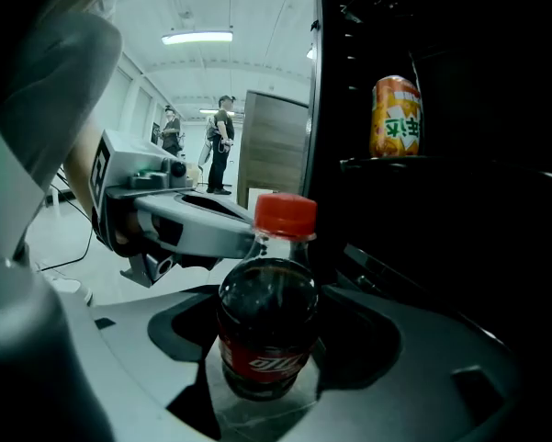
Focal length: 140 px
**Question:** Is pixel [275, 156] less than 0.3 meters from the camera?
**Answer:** nope

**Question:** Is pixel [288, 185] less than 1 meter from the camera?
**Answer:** yep

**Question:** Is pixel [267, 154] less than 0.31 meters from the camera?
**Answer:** nope

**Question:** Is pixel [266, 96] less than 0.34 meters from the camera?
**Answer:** nope

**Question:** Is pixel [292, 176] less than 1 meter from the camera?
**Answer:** yep

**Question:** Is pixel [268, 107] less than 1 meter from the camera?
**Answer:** yep

